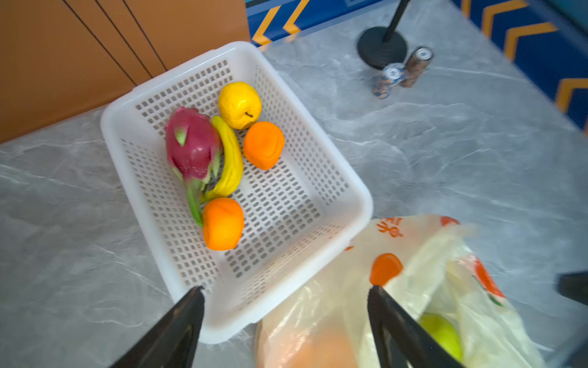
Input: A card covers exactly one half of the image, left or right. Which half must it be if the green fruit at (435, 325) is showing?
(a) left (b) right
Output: a
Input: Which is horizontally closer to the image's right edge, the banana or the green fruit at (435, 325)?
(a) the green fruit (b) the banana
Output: a
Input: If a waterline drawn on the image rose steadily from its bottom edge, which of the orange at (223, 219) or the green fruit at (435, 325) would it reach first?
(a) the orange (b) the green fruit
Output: b
